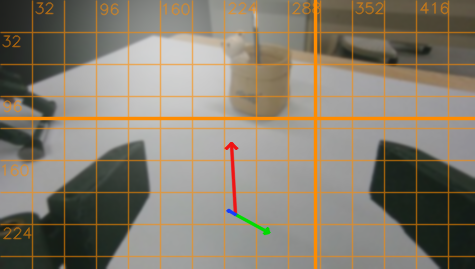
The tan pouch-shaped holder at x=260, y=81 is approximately 0.074 m in width.
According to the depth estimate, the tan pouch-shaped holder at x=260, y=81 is 0.294 m from the camera.
